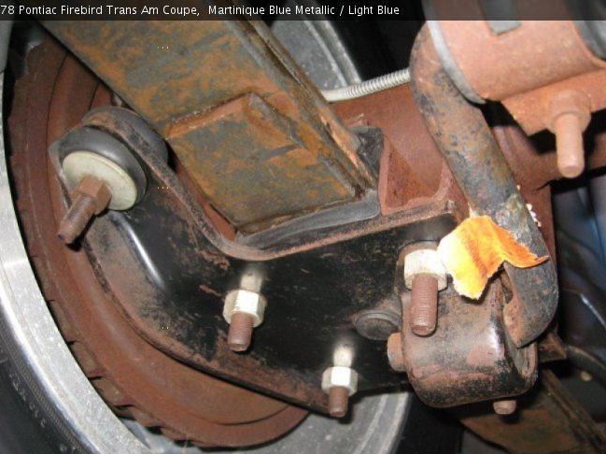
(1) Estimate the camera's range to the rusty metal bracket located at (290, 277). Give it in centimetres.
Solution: around 61.8 cm
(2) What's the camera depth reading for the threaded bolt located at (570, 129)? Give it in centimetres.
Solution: around 45.7 cm
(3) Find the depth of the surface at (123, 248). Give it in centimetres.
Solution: around 61.6 cm
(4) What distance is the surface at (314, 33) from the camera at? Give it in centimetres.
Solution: around 80.4 cm
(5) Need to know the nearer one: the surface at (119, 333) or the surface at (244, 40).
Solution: the surface at (244, 40)
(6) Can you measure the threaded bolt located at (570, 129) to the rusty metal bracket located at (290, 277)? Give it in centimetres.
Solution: around 22.0 cm
